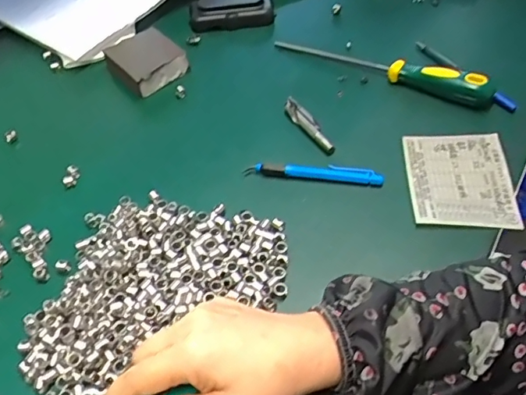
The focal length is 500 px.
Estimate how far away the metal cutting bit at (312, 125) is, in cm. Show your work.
Edge pixels: (285, 102), (334, 151)
Physical size parallel to the image plane ≈ 7.0 cm
Size in pixels = sqrt((334 - 285)^2 + (151 - 102)^2) = 69 px
Depth = focal length * physical size / size in pixels = 500 * 7.0 / 69 = 50.7 cm
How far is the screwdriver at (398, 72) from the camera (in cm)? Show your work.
Edge pixels: (274, 42), (492, 104)
Physical size parallel to the image plane ≈ 25.2 cm
Size in pixels = sqrt((492 - 274)^2 + (104 - 42)^2) = 227 px
Depth = focal length * physical size / size in pixels = 500 * 25.2 / 227 = 55.5 cm
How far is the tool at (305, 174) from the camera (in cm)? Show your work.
Edge pixels: (249, 167), (383, 179)
Physical size parallel to the image plane ≈ 12.5 cm
Size in pixels = sqrt((383 - 249)^2 + (179 - 167)^2) = 135 px
Depth = focal length * physical size / size in pixels = 500 * 12.5 / 135 = 46.3 cm
